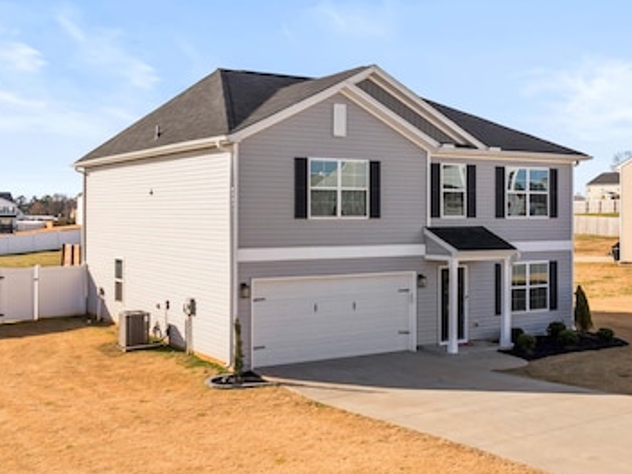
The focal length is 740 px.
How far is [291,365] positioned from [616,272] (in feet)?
91.5

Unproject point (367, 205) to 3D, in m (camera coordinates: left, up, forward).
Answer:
(-1.33, 0.83, 19.25)

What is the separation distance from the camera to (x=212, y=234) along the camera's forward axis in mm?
18010

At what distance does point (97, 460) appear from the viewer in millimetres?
11218

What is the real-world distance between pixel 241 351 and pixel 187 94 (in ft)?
31.8

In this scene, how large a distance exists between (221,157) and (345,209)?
348 centimetres

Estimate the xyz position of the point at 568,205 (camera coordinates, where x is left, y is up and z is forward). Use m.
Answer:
(-8.13, 1.02, 23.70)

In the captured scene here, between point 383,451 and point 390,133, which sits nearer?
point 383,451

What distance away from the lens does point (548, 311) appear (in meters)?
23.3

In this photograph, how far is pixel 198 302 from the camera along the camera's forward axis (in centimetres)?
1900

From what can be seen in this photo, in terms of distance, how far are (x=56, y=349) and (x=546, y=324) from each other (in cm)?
1450

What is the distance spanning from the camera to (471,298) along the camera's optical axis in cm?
2142

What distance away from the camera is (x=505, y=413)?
44.6 feet

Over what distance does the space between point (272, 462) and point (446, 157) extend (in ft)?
40.2

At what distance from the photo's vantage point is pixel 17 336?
2246 centimetres

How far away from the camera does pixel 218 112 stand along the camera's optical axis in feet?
62.1

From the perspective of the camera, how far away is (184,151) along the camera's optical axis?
19.4m

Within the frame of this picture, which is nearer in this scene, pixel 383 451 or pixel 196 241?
pixel 383 451

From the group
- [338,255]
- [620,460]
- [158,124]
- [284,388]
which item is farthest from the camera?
[158,124]

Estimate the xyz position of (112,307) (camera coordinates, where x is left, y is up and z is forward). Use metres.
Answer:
(6.60, -2.28, 24.30)

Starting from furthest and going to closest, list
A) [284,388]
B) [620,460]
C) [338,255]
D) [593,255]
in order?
[593,255]
[338,255]
[284,388]
[620,460]

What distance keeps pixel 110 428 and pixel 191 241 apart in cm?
689

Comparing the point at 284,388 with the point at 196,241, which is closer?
the point at 284,388
